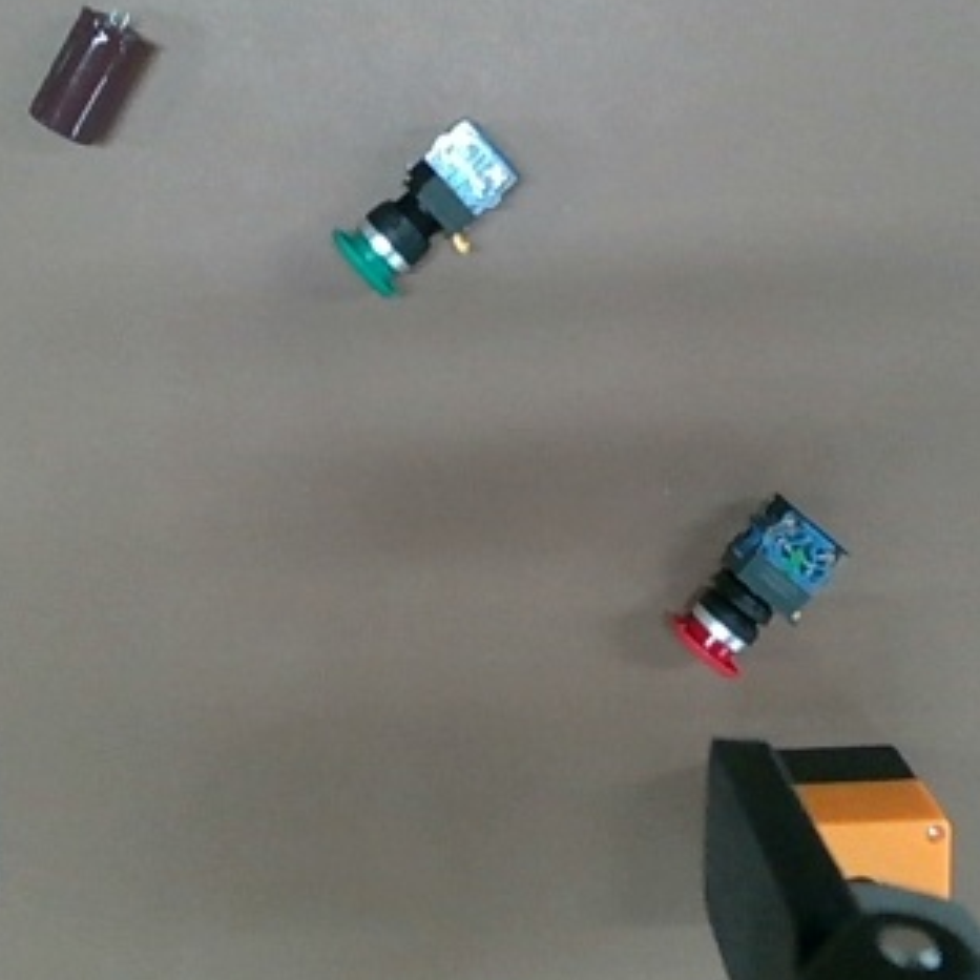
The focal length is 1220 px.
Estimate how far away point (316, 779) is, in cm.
58.0
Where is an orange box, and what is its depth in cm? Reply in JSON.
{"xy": [880, 814], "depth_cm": 51.6}
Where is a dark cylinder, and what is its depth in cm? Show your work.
Pixel: (92, 80)
Edge pixels: (60, 137), (125, 17)
Apparent size = √((125 - 60)² + (137 - 17)²) = 136 px
True size ≈ 5.6 cm
Depth = focal length × true size / apparent size = 1220 × 5.6 / 136 = 50.2 cm
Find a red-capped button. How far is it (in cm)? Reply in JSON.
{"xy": [751, 590], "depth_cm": 53.5}
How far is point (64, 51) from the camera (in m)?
0.504
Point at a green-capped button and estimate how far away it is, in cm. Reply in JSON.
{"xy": [426, 215], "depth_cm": 51.2}
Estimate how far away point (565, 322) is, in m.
0.541
